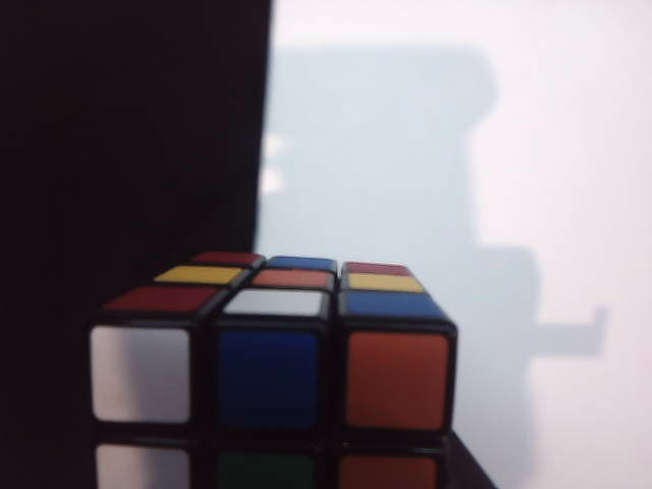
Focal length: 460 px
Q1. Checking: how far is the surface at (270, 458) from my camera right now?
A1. Close to 7.1 centimeters.

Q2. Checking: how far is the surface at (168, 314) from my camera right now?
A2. Close to 7.0 centimeters.

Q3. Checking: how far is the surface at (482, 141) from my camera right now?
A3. Close to 16.2 centimeters.

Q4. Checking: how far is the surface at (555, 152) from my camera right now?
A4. Close to 16.2 centimeters.

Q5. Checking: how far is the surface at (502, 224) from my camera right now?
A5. Close to 16.7 centimeters.

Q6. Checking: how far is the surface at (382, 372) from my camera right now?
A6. Close to 7.0 centimeters.

